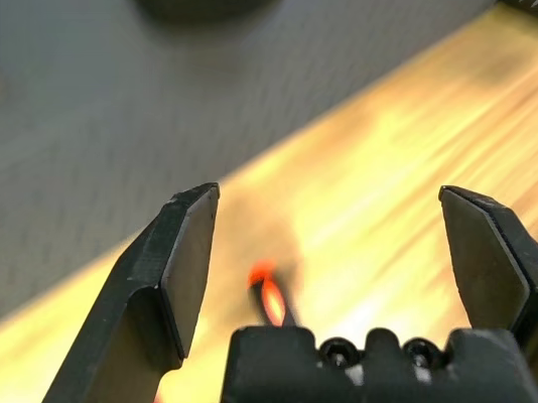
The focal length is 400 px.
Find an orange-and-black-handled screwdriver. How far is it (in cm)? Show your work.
Position in the image: (267, 289)
Edges: (253, 301), (285, 290)
Apparent span = √((285 − 253)² + (301 − 290)²) = 34 px
Physical span ≈ 2.3 cm
Depth = focal length × physical span / apparent span = 400 × 2.3 / 34 = 27.1 cm
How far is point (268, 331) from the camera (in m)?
0.063
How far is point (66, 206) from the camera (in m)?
0.263
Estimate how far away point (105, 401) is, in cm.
6.5
